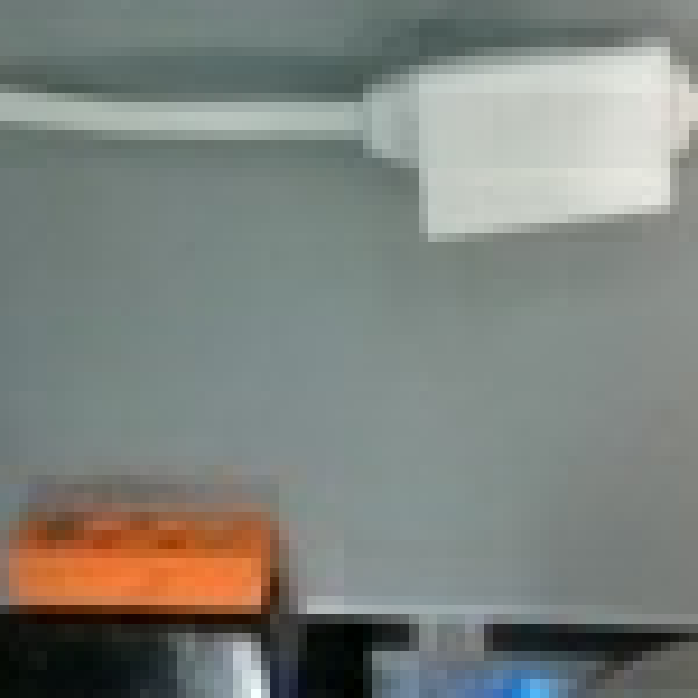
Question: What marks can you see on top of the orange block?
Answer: There are blurry dark patches along the top of the orange block.

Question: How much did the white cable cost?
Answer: I can't tell from a photo.

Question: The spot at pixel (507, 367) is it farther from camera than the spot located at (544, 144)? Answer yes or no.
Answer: yes

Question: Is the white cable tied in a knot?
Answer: No, the part of the cable I can see runs nearly straight.

